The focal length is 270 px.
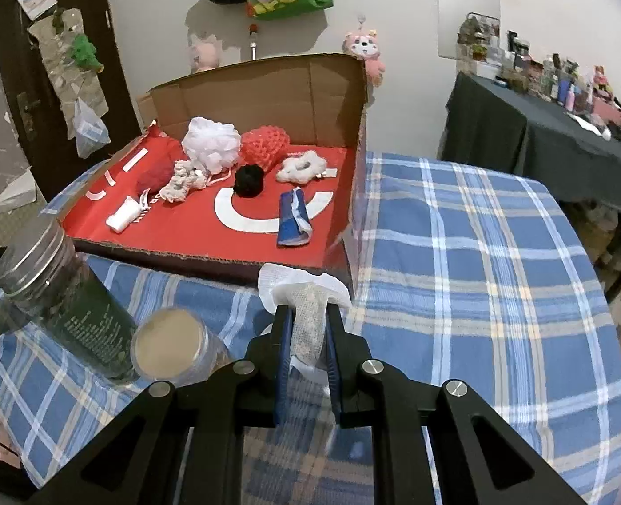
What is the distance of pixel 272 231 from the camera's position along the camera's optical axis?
26.1 cm

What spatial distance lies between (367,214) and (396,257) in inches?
2.48

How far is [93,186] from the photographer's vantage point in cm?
29.0

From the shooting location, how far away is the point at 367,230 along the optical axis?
254 mm

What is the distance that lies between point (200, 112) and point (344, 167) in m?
0.253

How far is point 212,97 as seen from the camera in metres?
0.354

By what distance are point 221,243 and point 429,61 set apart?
120.0cm

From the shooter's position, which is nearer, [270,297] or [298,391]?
[270,297]

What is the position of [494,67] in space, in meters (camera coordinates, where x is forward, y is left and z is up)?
(0.738, -0.762, 0.748)

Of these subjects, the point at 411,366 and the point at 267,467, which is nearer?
the point at 267,467

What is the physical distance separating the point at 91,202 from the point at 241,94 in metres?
0.269

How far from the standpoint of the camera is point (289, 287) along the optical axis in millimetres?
130

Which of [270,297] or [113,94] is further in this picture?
[113,94]

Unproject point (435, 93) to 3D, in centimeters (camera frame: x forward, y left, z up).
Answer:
(99.3, -56.7, 70.9)

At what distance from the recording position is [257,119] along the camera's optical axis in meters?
0.371

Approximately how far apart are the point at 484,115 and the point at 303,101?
27.62 inches

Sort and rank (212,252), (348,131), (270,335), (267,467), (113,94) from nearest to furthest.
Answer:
(270,335) → (267,467) → (212,252) → (348,131) → (113,94)

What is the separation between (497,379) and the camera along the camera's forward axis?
13.9 centimetres

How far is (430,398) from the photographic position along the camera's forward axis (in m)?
0.068

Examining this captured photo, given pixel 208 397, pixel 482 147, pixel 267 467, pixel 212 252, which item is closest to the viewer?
pixel 208 397

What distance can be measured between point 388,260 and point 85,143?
152.3 cm

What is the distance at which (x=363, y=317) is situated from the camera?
7.50 inches

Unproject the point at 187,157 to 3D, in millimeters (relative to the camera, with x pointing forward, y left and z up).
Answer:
(418, 212, 162)
